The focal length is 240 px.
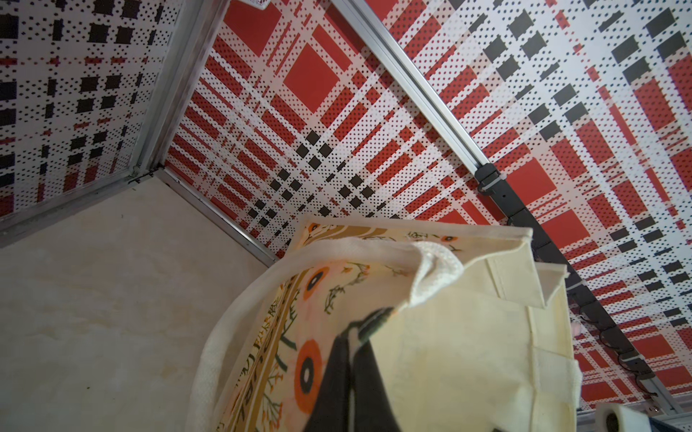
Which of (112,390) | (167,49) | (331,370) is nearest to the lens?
(331,370)

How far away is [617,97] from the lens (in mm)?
329

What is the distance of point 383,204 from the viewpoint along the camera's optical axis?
0.488m

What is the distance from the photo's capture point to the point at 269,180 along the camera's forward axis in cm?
50.8

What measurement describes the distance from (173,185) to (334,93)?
1.268 feet

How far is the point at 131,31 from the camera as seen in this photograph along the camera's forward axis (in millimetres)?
307

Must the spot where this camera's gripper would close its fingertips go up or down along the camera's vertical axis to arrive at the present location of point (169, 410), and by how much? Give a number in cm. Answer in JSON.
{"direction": "down", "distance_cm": 19.3}

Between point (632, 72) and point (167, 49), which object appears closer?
point (632, 72)

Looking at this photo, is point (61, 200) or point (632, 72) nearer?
point (632, 72)

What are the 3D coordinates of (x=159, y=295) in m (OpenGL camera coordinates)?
(-0.297, -0.120, -0.379)

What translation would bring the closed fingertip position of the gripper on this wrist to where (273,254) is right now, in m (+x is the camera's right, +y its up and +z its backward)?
(-0.188, -0.045, -0.504)

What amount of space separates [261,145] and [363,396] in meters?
0.471

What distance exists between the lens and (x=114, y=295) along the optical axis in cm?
34.3

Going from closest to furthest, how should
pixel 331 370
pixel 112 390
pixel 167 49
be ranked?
pixel 331 370 < pixel 112 390 < pixel 167 49

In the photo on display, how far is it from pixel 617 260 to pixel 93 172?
3.108 ft

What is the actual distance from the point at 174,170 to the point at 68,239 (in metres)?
0.227

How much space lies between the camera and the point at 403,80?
339 mm

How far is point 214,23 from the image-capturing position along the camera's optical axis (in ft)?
1.209

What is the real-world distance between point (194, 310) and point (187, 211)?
189mm

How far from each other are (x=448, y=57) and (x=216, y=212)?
20.94 inches

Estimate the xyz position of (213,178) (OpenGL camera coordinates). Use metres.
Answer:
(-0.295, 0.071, -0.527)

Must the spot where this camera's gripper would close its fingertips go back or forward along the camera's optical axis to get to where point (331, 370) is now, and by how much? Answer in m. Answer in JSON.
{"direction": "back", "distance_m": 0.021}

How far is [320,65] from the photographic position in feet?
1.242

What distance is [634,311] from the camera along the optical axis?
487mm

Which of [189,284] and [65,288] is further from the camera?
[189,284]

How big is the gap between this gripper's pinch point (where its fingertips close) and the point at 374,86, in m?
0.372

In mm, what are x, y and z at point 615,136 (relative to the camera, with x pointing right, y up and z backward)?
(384, 104, -351)
